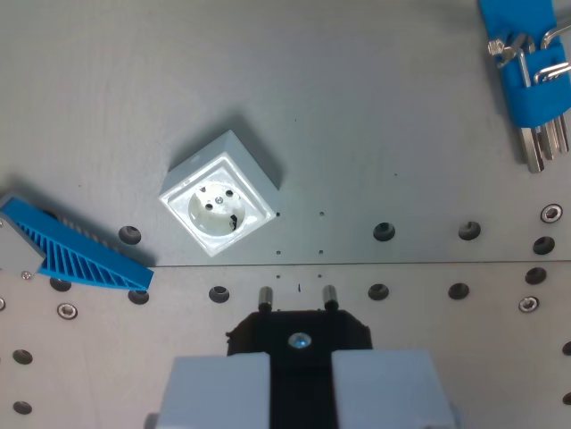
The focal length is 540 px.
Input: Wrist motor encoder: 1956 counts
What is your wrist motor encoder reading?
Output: My wrist motor encoder reads 1956 counts.
Input: How far would I have to move to get from the grey metal plate at (x=375, y=134) to the blue ribbed wedge at (x=79, y=255) in a straight line? (Unit: cm) A rough figure will do.
Output: 24 cm.
Input: Of the surface at (x=425, y=323) and the blue ribbed wedge at (x=79, y=255), which lies nearer to the camera?
Output: The blue ribbed wedge at (x=79, y=255).
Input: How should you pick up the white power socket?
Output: Grip it gently by two opposite sides of its square housing, keeping clear of the round recess.
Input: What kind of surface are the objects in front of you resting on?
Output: A grey surface with holes
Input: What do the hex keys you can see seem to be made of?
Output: They seem to be made of metal.
Input: How far away from the viewer does the white socket at (x=219, y=195) sit? (Unit: cm) A rough figure will do.
Output: 39 cm.
Input: Depth of the grey metal plate at (x=375, y=134) from the viewer? (Unit: cm) A rough figure will do.
Output: 41 cm.
